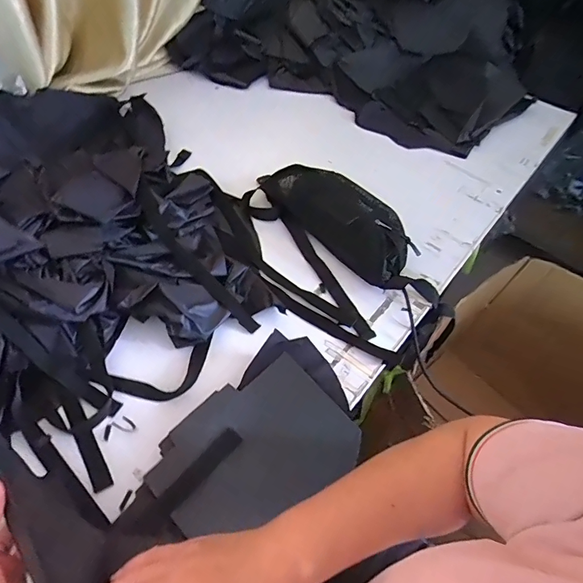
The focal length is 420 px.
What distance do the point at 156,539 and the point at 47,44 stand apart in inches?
32.25

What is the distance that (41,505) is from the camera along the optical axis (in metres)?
0.353

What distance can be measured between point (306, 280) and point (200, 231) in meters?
0.182

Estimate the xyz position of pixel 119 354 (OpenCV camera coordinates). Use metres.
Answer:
(-0.231, 0.084, 0.551)

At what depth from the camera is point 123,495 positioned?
0.451 meters

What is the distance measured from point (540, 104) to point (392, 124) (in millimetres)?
415

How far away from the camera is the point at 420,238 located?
2.439 ft

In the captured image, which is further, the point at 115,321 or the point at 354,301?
the point at 354,301

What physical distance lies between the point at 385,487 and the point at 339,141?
2.640 feet

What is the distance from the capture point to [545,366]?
1.341 metres

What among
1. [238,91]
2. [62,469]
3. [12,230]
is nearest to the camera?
[62,469]

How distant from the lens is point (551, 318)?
1.225m

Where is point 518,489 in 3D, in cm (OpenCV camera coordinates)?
(15.9, 13.9, 29.3)

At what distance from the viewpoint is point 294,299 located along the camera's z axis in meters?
0.638

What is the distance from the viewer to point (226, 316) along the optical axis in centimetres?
59.3

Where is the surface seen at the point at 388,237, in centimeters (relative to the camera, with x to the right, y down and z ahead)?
(14.9, -8.2, 64.9)

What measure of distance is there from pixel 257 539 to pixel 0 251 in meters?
0.447

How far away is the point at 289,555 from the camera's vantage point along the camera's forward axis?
317 millimetres

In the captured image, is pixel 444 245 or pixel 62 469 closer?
pixel 62 469

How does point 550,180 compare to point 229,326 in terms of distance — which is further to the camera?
point 550,180

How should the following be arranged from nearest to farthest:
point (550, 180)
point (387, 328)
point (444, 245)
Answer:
point (387, 328) → point (444, 245) → point (550, 180)

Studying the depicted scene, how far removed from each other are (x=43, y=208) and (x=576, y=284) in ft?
3.904

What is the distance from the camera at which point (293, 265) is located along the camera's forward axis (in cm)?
67.7
